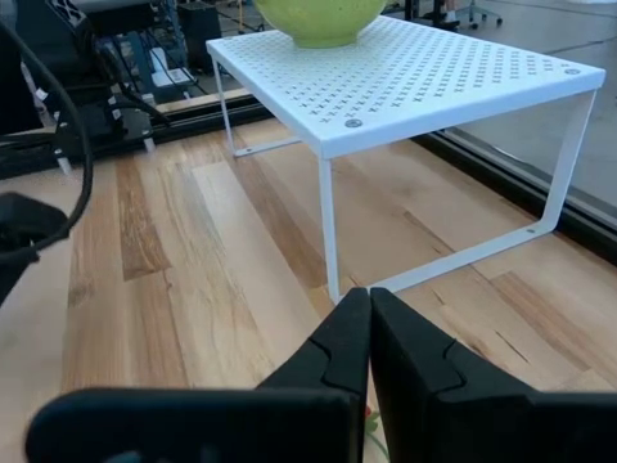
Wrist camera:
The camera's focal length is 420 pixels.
Query: gripper pushed 0.09 metres where it points... still short of the white perforated rack @ (361, 95)?
Result: yes
Query: Teleop question: on the wrist feed, do I drive up or down to aim at the white perforated rack @ (361, 95)? Reply in plain English.
Result: To line up on the white perforated rack @ (361, 95), the camera view shows the gripper should go up.
